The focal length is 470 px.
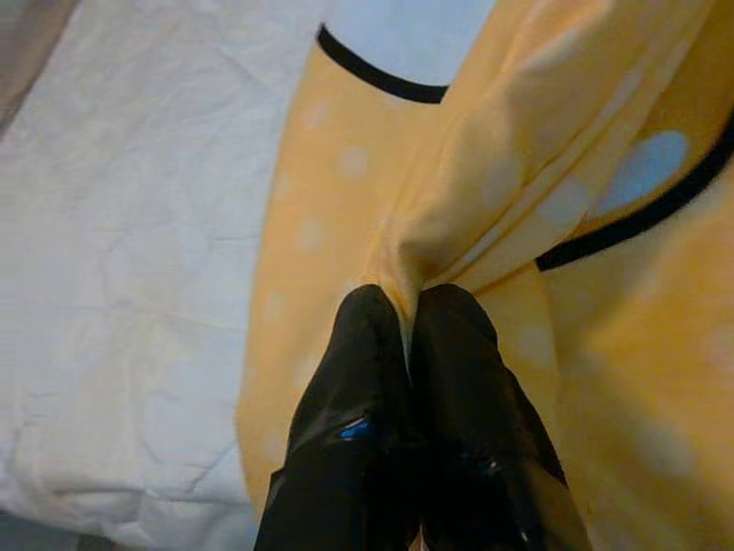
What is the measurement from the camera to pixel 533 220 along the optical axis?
100mm

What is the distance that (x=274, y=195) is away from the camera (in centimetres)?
15.6

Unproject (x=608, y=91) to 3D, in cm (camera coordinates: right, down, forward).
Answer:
(5.0, -3.7, 9.6)

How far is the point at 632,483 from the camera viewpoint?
10.1cm

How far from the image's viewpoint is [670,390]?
99mm

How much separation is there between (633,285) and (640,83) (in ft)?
0.144

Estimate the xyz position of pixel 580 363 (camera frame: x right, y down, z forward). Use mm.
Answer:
(49, 21, 107)

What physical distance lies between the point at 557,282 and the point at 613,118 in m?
0.038

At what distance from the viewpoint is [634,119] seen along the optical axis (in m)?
0.100

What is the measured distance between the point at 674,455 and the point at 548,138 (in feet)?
0.236

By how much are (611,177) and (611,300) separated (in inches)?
1.10

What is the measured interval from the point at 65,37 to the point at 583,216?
0.924 meters

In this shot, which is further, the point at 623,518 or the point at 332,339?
the point at 623,518

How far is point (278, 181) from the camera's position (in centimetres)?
15.7

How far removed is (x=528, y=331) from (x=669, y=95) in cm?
6.0

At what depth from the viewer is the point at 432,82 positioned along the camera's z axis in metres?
0.136

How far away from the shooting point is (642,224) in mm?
105

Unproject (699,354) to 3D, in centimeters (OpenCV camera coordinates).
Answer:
(7.0, 1.8, 9.8)

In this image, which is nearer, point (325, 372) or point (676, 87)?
point (325, 372)

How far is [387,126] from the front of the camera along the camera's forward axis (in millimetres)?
135
